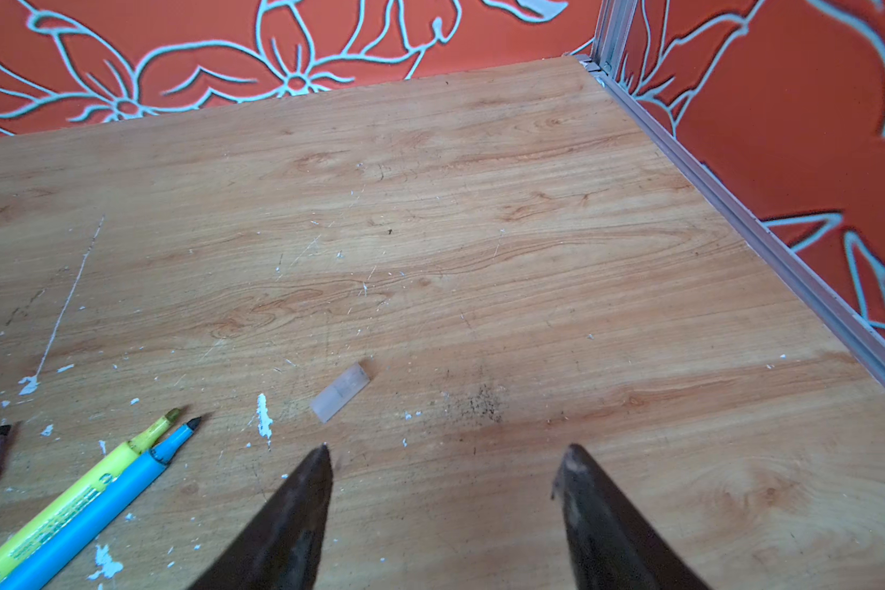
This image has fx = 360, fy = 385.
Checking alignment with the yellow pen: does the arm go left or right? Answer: Left
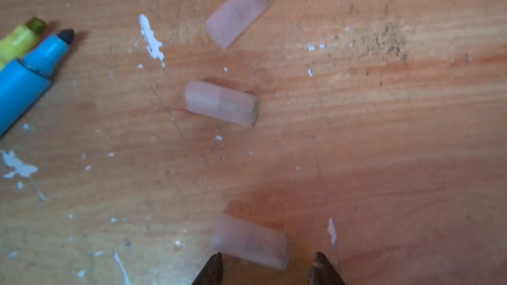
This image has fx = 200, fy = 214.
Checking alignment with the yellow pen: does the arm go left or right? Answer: Left
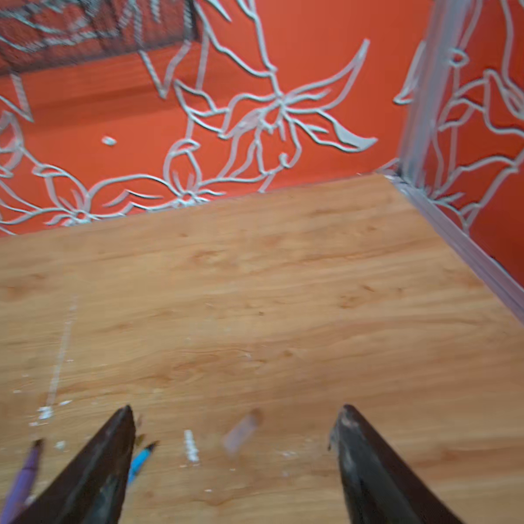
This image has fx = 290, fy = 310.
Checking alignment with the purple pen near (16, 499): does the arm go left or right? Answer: Left
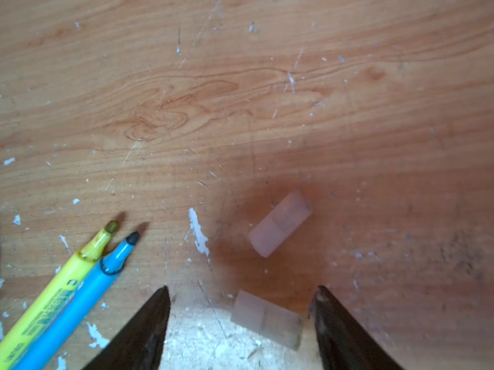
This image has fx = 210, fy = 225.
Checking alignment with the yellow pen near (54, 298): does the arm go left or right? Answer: Left
